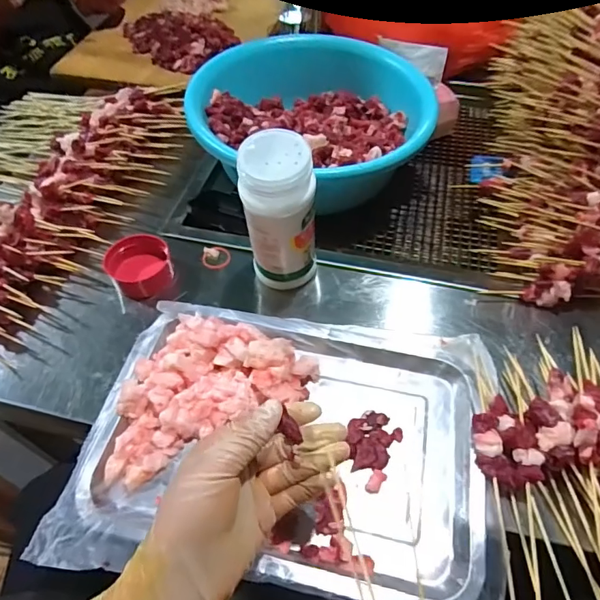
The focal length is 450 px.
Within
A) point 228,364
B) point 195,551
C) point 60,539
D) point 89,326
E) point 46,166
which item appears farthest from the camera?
point 46,166

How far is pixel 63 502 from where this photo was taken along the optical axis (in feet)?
1.121

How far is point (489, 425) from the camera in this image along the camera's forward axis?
35.2 centimetres

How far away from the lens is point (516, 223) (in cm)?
50.8

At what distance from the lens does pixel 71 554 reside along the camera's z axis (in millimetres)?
323

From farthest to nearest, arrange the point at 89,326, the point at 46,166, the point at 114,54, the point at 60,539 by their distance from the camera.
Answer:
the point at 114,54, the point at 46,166, the point at 89,326, the point at 60,539

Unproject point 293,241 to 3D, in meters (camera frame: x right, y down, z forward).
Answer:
(-0.006, -0.054, 0.413)

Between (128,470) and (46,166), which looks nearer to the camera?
(128,470)

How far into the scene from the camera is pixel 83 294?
48.4 cm

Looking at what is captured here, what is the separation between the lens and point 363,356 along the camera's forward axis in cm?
42.2

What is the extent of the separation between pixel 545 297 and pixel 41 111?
0.712 meters

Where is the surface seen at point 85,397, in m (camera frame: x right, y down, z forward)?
(-0.192, 0.088, 0.407)

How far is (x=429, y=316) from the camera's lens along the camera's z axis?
45.6cm

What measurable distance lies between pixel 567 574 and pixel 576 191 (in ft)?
1.126

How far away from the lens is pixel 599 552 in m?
0.321

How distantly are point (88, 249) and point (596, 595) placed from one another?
0.552 metres

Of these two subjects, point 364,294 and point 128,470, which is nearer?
point 128,470

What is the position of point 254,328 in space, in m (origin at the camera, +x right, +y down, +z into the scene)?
(-0.043, 0.027, 0.428)

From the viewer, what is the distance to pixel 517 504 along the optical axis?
34.6cm

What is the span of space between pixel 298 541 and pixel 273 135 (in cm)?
31.4

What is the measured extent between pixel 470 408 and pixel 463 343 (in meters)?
0.064

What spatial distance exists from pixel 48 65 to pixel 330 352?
2.399 feet

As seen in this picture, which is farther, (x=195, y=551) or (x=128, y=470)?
(x=128, y=470)
